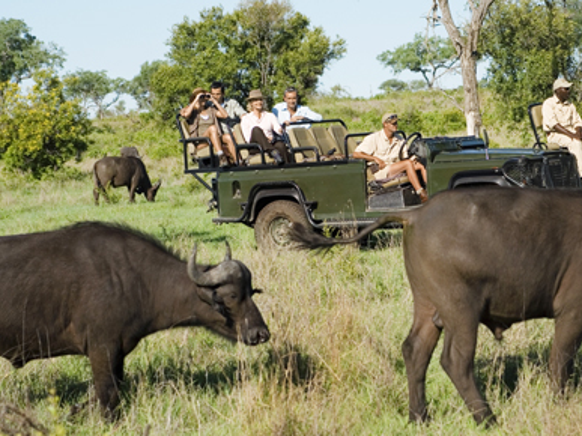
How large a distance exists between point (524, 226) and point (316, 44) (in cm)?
4247

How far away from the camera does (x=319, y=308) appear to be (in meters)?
7.69

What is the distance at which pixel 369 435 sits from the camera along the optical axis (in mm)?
5601

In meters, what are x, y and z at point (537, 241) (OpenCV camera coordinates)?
(1.51, 0.14, 5.53)

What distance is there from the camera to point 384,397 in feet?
20.2

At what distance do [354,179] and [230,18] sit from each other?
35.9 meters

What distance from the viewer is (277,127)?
13.2m

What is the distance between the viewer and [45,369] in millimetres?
7068

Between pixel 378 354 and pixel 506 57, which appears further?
pixel 506 57

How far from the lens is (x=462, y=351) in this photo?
5547 millimetres

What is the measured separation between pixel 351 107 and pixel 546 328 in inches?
1823

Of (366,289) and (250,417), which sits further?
(366,289)

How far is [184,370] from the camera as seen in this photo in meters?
6.79

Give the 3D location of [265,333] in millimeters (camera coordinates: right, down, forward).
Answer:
(-163, 742, 5967)

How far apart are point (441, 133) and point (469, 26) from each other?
17429mm

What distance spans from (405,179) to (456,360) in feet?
21.4

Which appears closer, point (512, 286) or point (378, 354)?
point (512, 286)

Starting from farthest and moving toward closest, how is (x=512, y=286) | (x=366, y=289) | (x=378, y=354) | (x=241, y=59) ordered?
(x=241, y=59) → (x=366, y=289) → (x=378, y=354) → (x=512, y=286)

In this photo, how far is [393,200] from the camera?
12.0 m

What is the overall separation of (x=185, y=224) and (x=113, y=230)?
9728 mm

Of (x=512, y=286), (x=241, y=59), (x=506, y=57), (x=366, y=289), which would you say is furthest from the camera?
(x=241, y=59)

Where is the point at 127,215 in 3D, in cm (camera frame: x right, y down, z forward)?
(-311, -4, 1788)

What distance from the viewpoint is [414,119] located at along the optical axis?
33.8 meters
